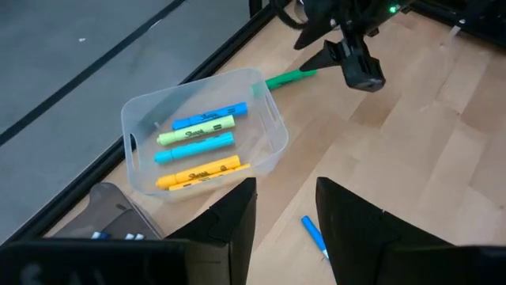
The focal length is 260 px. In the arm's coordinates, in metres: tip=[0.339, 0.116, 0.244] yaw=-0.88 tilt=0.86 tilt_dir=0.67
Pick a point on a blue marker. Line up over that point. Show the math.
Blue marker: at (236, 110)
Going straight down, the gripper lands at: (260, 256)
Error right in the picture ≈ -0.036 m
Error up in the picture ≈ 0.210 m
Picture right, in the arm's axes = (cos(yaw), sin(yaw)) = (cos(-0.88), sin(-0.88)) = (0.637, -0.771)
Picture up, in the arm's axes = (-sin(yaw), cos(yaw)) = (0.771, 0.637)
Move = error right · picture right + error up · picture up = -0.036 · (0.637, -0.771) + 0.210 · (0.771, 0.637) = (0.139, 0.162) m
Goal = tip + move = (0.339, 0.116) + (0.139, 0.162) = (0.478, 0.278) m
Distance to move = √(0.139² + 0.162²) = 0.213 m
Lined up before the move (within 0.02 m)? 0.213 ≥ 0.02, so no
